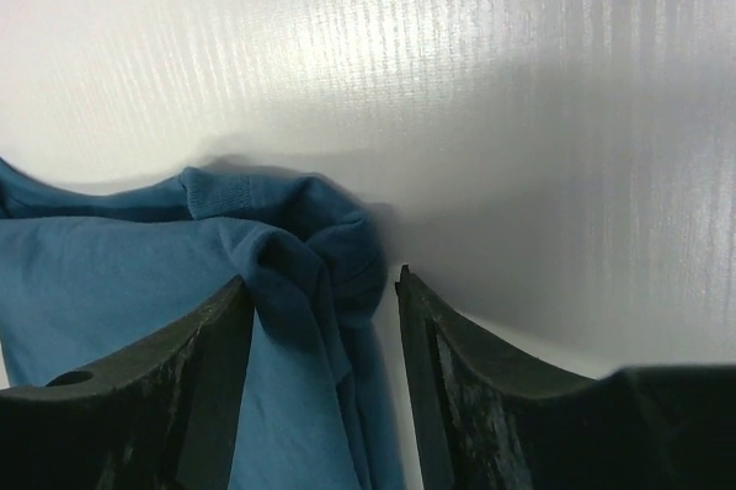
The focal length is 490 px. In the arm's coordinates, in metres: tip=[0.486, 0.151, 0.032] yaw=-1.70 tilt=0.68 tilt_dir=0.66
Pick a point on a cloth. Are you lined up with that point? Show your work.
Cloth: pixel (56, 262)
Going straight down, the gripper lands at: (337, 275)
Gap right in the image ≈ -0.146 m
Gap up in the image ≈ -0.029 m (measured parallel to the ground, though from here the point appears above the landing spot)
Image right, in the arm's axes = (cos(yaw), sin(yaw)) = (cos(-1.70), sin(-1.70)) = (-0.129, -0.992)
Image up, in the arm's axes = (-sin(yaw), cos(yaw)) = (0.992, -0.129)
Move = gap right × image right + gap up × image up = -0.146 × (-0.129, -0.992) + (-0.029) × (0.992, -0.129) = (-0.010, 0.149) m
New position = tip + move = (0.486, 0.151) + (-0.010, 0.149) = (0.476, 0.300) m
Distance to move = √((-0.010)² + 0.149²) = 0.149 m
Lined up (within 0.02 m)? 0.149 ≥ 0.02, so no
